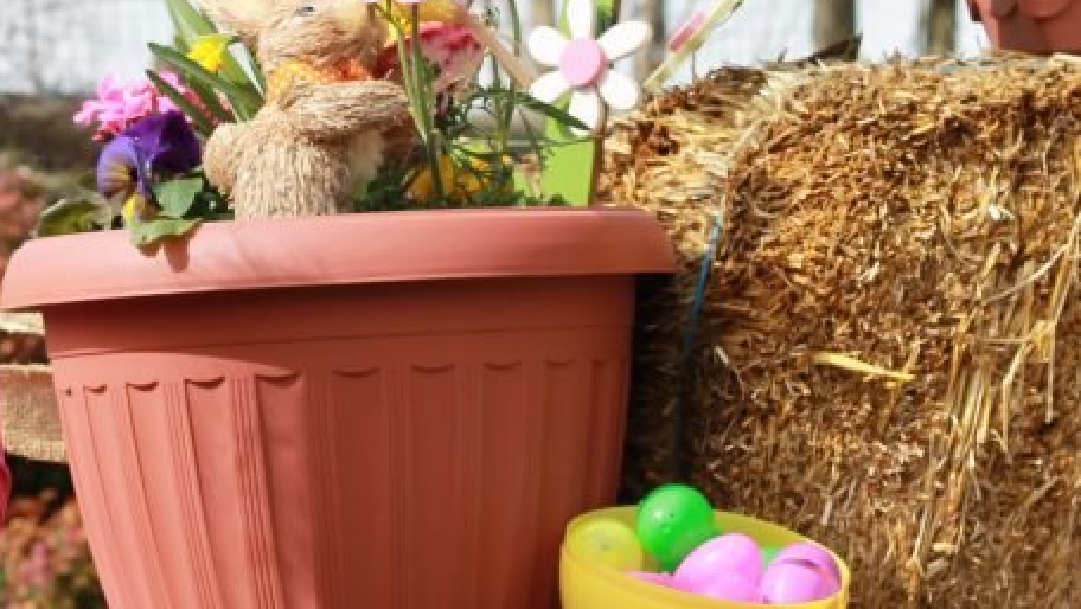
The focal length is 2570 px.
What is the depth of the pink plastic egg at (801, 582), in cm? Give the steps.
Endpoints: (761, 585), (839, 579)
Physical size ≈ 6.7 cm
Size in the image = √((839 - 761)² + (585 - 579)²) = 78 px
Distance from the camera = focal length × physical size / size in the image = 2570 × 6.7 / 78 = 220.8 cm
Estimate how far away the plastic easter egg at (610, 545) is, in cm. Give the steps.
Endpoints: (562, 556), (646, 556)
Physical size ≈ 7.3 cm
Size in the image = 646 - 562 = 84 px
Distance from the camera = focal length × physical size / size in the image = 2570 × 7.3 / 84 = 223.3 cm
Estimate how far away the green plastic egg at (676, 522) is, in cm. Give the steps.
Endpoints: (642, 549), (706, 496)
Physical size ≈ 7.3 cm
Size in the image = √((706 - 642)² + (549 - 496)²) = 83 px
Distance from the camera = focal length × physical size / size in the image = 2570 × 7.3 / 83 = 226.0 cm
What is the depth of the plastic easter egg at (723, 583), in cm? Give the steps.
Endpoints: (668, 580), (763, 580)
Physical size ≈ 8.1 cm
Size in the image = 763 - 668 = 95 px
Distance from the camera = focal length × physical size / size in the image = 2570 × 8.1 / 95 = 219.1 cm
